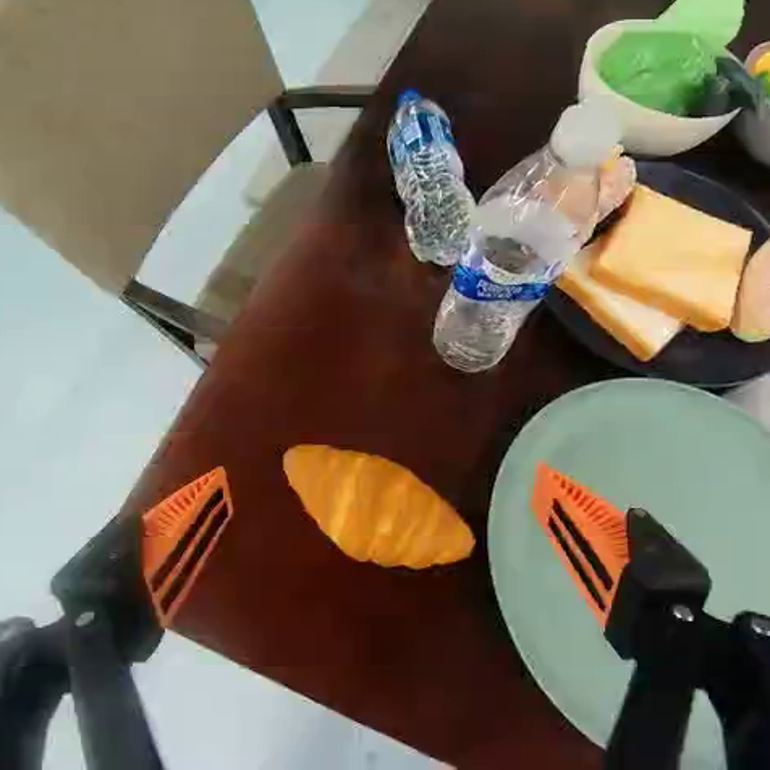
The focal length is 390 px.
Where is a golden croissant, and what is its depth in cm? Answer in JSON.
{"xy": [380, 508], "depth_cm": 25.0}
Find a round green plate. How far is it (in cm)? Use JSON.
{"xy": [754, 479], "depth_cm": 29.1}
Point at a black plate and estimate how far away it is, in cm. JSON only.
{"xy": [714, 361], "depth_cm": 32.6}
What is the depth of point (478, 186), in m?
0.412
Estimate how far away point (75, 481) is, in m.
1.047
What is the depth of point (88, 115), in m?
0.457
